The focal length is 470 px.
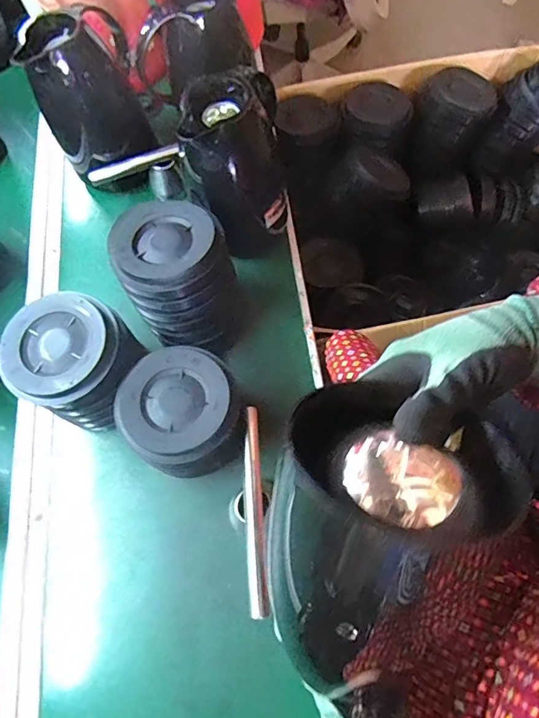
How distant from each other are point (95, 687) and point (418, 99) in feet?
3.13

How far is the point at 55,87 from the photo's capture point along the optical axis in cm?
60.4

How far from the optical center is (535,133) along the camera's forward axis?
82.6 centimetres

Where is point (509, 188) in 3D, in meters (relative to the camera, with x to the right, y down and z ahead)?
(0.440, -0.312, 0.841)

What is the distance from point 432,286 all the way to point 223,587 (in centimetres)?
65.9

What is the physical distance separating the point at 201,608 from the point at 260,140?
0.53 metres

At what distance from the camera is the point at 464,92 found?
80.8 centimetres

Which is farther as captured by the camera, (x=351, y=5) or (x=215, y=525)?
(x=351, y=5)

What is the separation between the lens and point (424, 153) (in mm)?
824

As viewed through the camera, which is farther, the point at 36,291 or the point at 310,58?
the point at 310,58

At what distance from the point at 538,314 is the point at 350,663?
25.3 centimetres

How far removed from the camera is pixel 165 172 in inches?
27.01

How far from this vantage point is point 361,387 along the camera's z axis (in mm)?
301

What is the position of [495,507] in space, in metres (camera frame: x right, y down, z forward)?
(0.139, 0.091, 0.282)

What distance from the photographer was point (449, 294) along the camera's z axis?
90.5cm

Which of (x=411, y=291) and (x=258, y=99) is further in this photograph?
(x=411, y=291)

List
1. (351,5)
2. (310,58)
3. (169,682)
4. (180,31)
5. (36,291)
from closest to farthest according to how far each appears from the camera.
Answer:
(169,682) < (180,31) < (36,291) < (351,5) < (310,58)

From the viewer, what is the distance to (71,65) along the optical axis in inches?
23.34

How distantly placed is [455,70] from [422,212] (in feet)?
0.81

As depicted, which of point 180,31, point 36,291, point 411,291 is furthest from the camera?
point 411,291

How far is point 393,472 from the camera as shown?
0.894 ft

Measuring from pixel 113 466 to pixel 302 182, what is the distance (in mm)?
532

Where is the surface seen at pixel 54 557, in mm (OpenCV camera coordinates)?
(-286, 266, 652)
